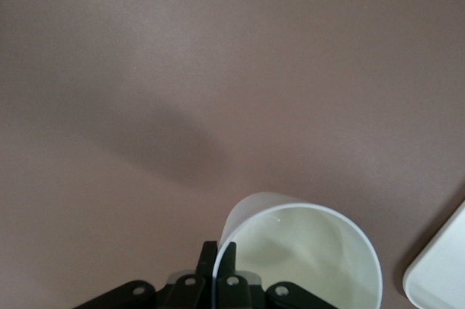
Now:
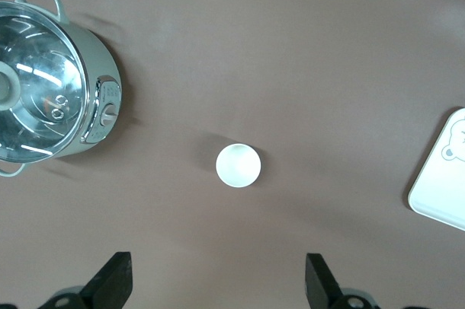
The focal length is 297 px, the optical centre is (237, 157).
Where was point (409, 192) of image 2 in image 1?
[408, 267]
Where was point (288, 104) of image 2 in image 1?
[227, 69]
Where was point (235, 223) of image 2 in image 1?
[104, 259]
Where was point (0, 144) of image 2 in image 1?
out of view
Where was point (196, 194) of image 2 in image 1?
[42, 196]
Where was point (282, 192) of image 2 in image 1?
[191, 224]
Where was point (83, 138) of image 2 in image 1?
out of view
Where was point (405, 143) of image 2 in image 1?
[420, 182]
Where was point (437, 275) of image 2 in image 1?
out of view
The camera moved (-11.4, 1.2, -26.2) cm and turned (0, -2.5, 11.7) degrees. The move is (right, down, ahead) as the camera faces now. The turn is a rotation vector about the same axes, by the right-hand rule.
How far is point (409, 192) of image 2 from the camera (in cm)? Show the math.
In image 1: (408, 267)
Lens distortion: small
Corrected for the turn = (408, 267) rotated by (0, 2.5, -11.7) degrees = (445, 231)
Shift in y = 231 - 192 = 39 px
Pixels from centre = 231 - 157 = 74 px
Depth = (focal length · move down - pixels from centre · move ahead) / shift = (297 · 1.2 - 74 · (-26.2)) / 39 = (356.4 - (-1938.8)) / 39 = 2295.2 / 39 = 58.9 cm
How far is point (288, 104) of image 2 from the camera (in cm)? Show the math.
In image 1: (227, 69)
Lens distortion: small
Corrected for the turn = (227, 69) rotated by (0, 2.5, -11.7) degrees = (222, 72)
Shift in x = 222 - 288 = -66 px
Pixels from centre = 222 - 237 = -15 px
Depth = (focal length · move right - pixels from centre · move ahead) / shift = (297 · (-11.4) - (-15) · (-26.2)) / (-66) = (-3385.8 - 393) / (-66) = -3778.8 / (-66) = 57.3 cm
